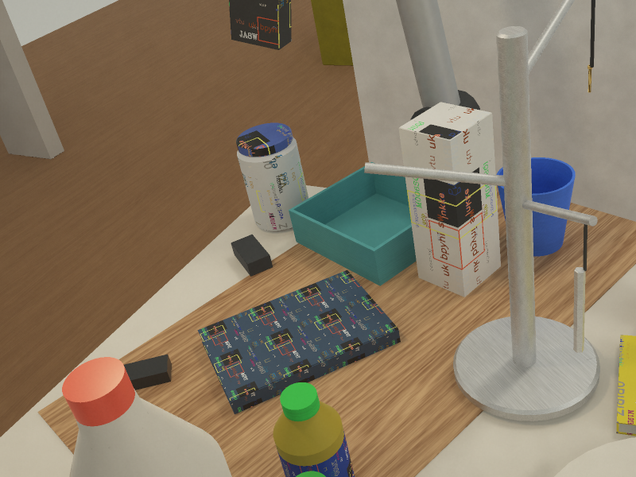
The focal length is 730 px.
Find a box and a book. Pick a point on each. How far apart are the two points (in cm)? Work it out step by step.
Box: pixel (452, 207), depth ≈ 77.0 cm
Book: pixel (296, 339), depth ≈ 79.4 cm
Difference in the image plane ≈ 22.0 cm
Depth difference = 79.4 - 77.0 = 2.4 cm
Distance = √(difference in the image plane² + depth difference²) = √(22.0² + 2.4²) = 22.1 cm
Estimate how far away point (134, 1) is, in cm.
609.7
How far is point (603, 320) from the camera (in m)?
0.761
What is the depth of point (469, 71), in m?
1.231
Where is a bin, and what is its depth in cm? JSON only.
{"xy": [362, 219], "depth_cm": 100.7}
